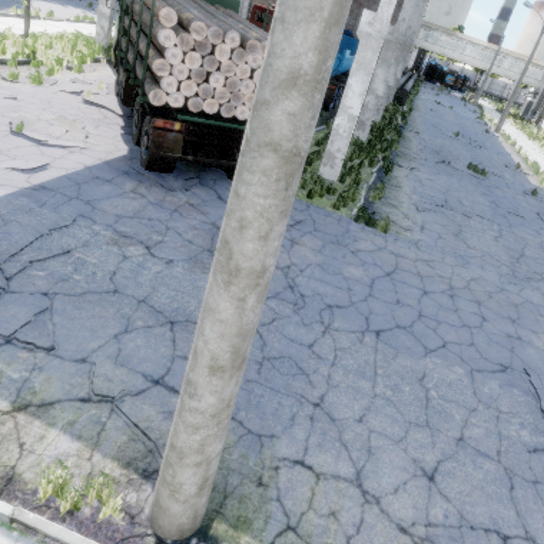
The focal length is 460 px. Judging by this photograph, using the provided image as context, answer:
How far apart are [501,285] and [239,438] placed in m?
7.91

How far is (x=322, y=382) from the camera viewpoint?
645 cm

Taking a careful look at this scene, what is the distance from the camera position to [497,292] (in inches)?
399

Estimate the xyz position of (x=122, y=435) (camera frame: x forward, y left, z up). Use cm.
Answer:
(519, 148, -165)

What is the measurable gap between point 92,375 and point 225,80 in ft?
21.1

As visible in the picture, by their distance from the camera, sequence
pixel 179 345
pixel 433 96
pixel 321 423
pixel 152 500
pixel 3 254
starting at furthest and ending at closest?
pixel 433 96 > pixel 3 254 > pixel 179 345 > pixel 321 423 > pixel 152 500

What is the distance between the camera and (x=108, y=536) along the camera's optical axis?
4383mm

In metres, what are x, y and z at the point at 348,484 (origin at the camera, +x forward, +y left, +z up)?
(5.23, -0.88, -2.30)

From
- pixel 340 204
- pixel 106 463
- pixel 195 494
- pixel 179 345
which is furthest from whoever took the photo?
pixel 340 204

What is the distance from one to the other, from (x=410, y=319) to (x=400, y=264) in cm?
216

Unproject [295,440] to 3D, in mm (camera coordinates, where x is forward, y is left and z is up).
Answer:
(5576, -319, -1924)

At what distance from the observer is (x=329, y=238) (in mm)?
10362

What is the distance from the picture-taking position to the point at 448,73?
68574 mm

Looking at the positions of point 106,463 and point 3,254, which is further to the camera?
point 3,254

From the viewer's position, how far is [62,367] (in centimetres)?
577

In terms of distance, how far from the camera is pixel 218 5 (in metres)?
13.3

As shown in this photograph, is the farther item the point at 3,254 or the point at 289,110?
the point at 3,254

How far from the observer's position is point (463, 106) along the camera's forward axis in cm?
4921

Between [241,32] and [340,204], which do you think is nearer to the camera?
[241,32]

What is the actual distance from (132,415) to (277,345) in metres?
2.23

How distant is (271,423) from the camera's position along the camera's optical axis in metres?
5.71

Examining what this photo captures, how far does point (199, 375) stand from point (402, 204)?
11.6 m

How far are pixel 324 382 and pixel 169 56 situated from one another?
6709 mm
